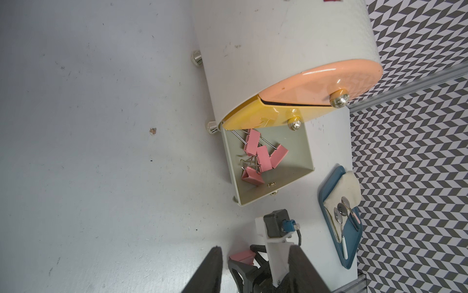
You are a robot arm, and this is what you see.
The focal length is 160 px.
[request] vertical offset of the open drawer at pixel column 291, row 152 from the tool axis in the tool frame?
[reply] It's 3.0 inches down in the gripper's frame.
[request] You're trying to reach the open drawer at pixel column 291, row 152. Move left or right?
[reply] From what I can see, right.
